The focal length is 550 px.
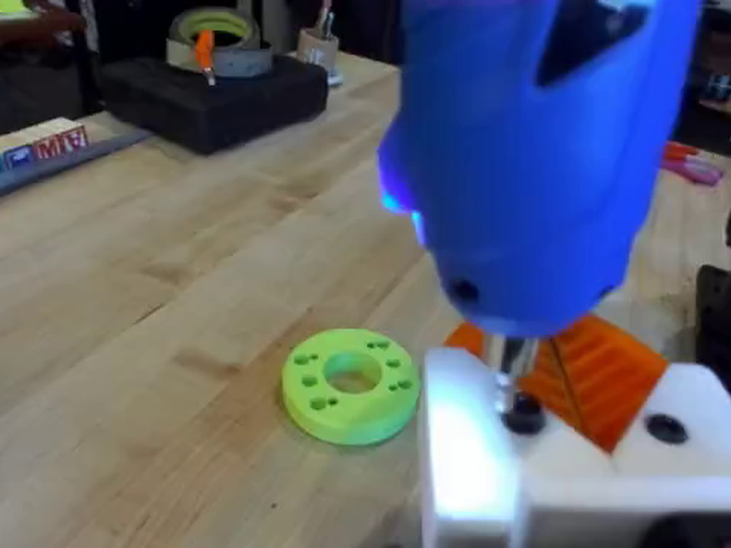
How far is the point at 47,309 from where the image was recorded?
0.408m

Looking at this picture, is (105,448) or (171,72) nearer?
(105,448)

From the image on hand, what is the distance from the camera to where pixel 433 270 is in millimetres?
499

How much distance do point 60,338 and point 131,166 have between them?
262 millimetres

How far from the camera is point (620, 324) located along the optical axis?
0.458 m

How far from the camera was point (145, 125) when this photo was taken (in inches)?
25.86

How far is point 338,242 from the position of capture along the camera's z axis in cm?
51.8

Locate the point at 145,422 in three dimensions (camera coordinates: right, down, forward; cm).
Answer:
(-13.0, 8.8, 33.7)

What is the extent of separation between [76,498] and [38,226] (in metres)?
0.282

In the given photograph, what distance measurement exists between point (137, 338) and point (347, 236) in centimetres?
21.0

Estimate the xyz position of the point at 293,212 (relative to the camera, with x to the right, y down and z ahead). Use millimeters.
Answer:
(-71, -61, 553)

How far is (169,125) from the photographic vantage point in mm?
631

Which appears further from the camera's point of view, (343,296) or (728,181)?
(728,181)

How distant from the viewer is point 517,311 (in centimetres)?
11.4

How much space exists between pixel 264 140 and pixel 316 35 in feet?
0.820

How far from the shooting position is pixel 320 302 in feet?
1.459

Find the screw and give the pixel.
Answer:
(523,411)

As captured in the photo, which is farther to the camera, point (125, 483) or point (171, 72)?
point (171, 72)
